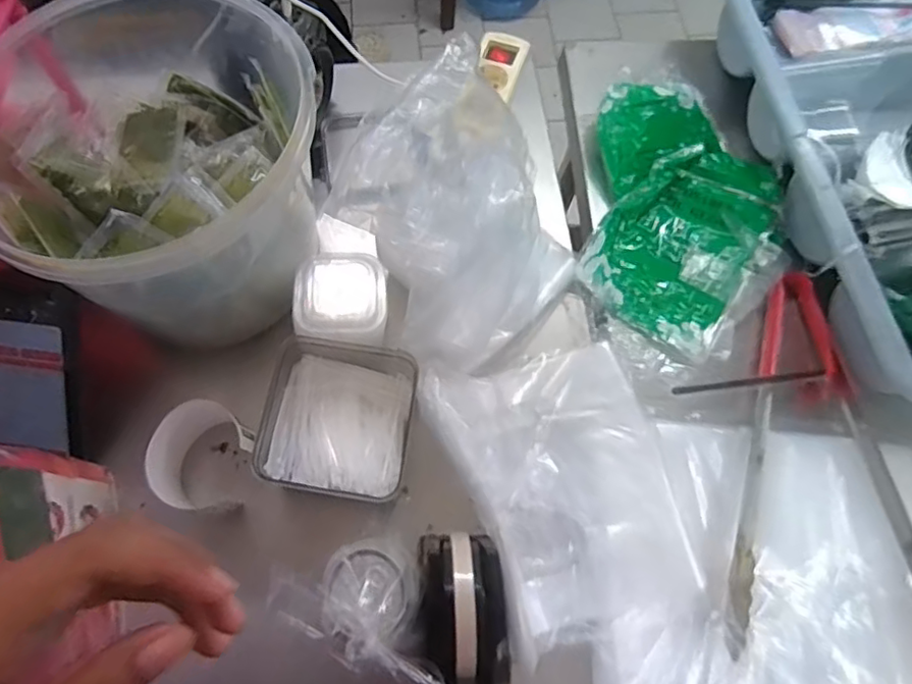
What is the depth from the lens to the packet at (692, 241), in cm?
61.2
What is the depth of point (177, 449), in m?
0.485
